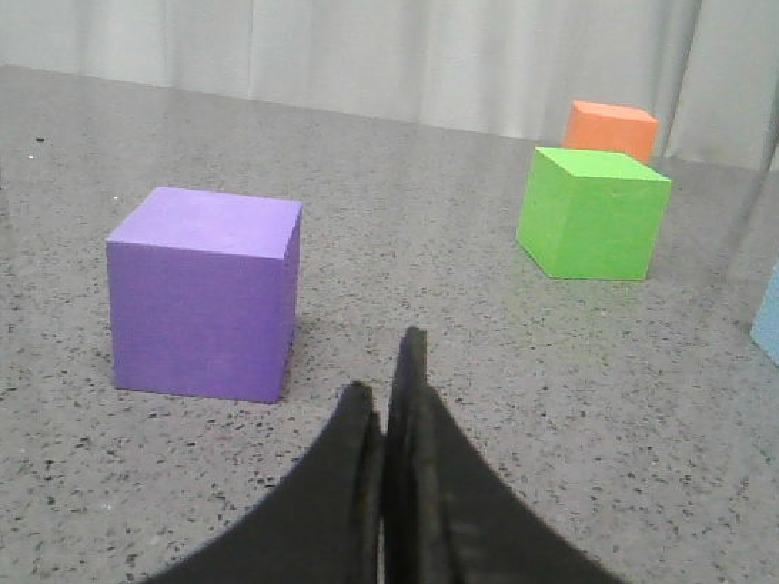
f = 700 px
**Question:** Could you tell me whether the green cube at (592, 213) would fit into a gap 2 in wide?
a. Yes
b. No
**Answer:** b. No

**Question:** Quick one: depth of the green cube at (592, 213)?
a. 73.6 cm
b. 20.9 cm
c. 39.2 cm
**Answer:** c. 39.2 cm

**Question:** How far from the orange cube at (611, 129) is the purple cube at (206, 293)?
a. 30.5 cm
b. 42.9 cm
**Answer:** b. 42.9 cm

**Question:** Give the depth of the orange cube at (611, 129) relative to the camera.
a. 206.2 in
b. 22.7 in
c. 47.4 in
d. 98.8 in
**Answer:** b. 22.7 in

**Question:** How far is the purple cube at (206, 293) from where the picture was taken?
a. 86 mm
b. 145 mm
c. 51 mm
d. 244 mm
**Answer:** d. 244 mm

